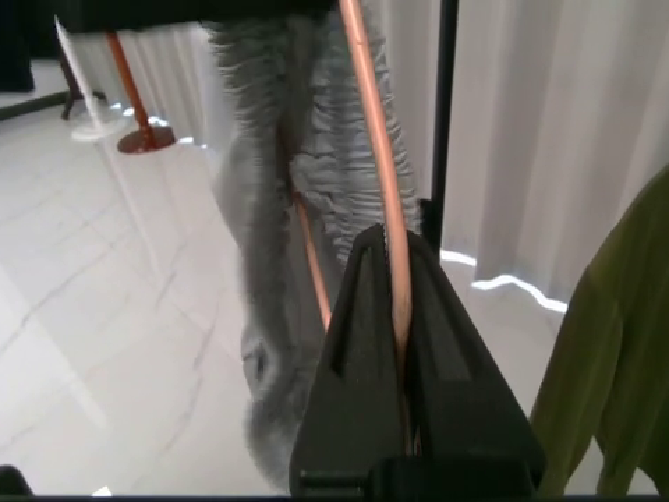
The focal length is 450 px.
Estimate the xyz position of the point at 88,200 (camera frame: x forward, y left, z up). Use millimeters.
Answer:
(2315, 1246, 259)

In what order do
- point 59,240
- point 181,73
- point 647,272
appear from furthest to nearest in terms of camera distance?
point 181,73 → point 59,240 → point 647,272

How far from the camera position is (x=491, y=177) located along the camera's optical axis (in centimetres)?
140.2

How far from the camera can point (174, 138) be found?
2851mm

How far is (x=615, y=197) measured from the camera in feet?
3.858

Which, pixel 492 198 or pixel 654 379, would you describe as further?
pixel 492 198

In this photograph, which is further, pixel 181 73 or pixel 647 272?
pixel 181 73

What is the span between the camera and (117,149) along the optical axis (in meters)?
2.770

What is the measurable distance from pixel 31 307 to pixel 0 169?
150.0 cm

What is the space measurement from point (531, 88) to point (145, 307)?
1.443 metres

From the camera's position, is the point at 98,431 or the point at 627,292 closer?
the point at 627,292

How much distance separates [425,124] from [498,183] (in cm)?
31.4

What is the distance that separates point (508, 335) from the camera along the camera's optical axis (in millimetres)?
1414

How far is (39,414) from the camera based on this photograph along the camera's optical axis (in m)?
1.319

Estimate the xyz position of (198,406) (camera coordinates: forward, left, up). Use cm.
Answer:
(129.9, 38.8, -44.5)

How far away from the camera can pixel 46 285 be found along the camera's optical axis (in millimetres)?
1801

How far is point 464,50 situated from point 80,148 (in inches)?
99.02

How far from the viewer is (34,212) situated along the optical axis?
7.447 feet

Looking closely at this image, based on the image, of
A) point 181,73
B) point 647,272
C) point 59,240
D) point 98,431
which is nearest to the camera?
point 647,272

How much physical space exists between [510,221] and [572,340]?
1097 millimetres

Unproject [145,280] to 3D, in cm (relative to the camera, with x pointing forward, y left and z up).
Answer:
(176.2, 72.7, -11.5)

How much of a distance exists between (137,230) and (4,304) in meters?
0.567

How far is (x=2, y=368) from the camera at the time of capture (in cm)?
147.2
